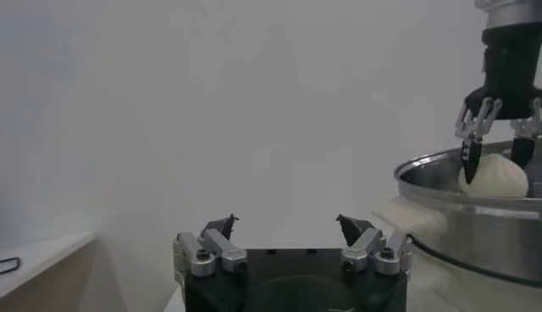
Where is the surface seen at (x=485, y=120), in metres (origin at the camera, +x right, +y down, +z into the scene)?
(0.251, -0.043, 0.325)

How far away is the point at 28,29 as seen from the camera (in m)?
0.571

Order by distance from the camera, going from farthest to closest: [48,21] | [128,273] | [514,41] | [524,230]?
[128,273]
[48,21]
[514,41]
[524,230]

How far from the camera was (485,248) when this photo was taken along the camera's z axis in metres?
0.240

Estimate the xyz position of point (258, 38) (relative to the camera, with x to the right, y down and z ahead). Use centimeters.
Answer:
(-2.9, -25.2, 59.2)

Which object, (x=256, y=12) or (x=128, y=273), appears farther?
(x=128, y=273)

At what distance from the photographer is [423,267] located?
295 mm

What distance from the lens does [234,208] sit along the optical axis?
0.643m

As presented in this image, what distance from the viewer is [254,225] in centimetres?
65.1

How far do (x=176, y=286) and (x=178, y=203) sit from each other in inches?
8.16

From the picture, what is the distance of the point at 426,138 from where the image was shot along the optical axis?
0.639 metres

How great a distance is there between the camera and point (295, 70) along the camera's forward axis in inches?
23.83

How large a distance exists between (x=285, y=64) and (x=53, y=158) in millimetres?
553

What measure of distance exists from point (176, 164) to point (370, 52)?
49.5 centimetres

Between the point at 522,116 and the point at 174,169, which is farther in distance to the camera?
the point at 174,169

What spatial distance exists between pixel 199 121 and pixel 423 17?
1.755 ft

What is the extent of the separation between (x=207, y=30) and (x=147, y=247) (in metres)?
0.509

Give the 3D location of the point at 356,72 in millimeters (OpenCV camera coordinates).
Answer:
(184, -186, 610)

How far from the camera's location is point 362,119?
24.67 inches

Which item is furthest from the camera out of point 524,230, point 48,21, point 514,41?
point 48,21

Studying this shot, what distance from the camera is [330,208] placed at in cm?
65.4

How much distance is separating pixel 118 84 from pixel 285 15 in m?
0.388

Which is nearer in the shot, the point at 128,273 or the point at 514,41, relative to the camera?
the point at 514,41
